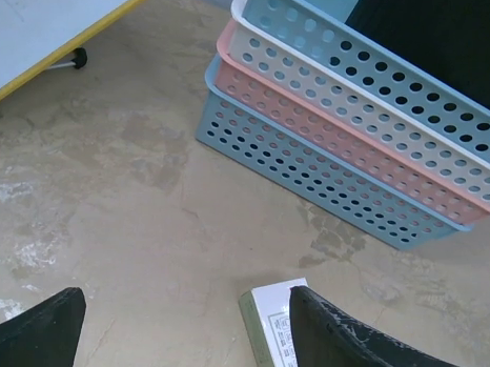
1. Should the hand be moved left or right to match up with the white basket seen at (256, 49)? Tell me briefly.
Right, no doubt.
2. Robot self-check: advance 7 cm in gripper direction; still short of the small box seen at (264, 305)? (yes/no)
yes
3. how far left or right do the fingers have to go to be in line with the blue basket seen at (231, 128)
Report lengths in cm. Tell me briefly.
3.2 cm right, more or less.
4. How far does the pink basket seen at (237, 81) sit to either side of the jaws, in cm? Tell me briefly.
Maybe 3.4 cm right.
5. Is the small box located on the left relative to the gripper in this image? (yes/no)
no
